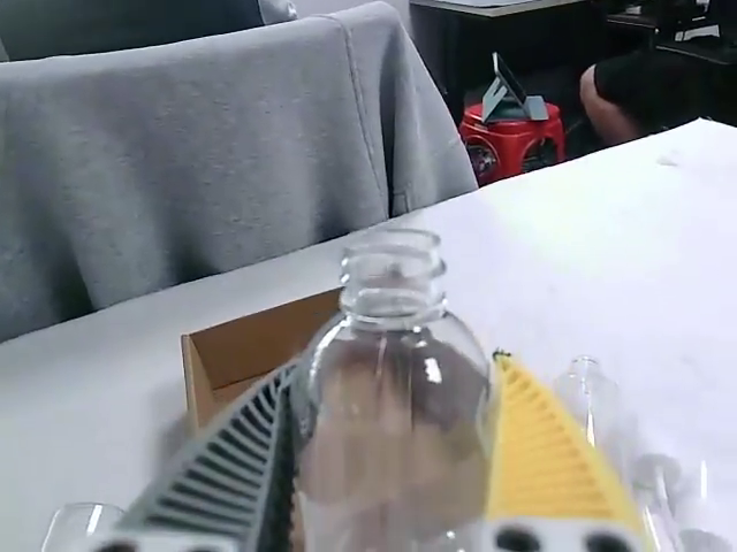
depth check: pixel (x=233, y=368) vs pixel (x=389, y=446), which is farther
Reply in plain English.
Pixel (x=233, y=368), it's more distant.

Please tell me the depth of pixel (x=614, y=283) as seen from the camera. Reply in plain English.
It's roughly 0.417 m from the lens.

From the viewpoint of this shot, is pixel (x=428, y=38) under 1 m away? Write 1 for yes and 0 for no.
0

Is pixel (x=560, y=336) more in the foreground than pixel (x=367, y=505)? Write 1 for yes and 0 for no.
0

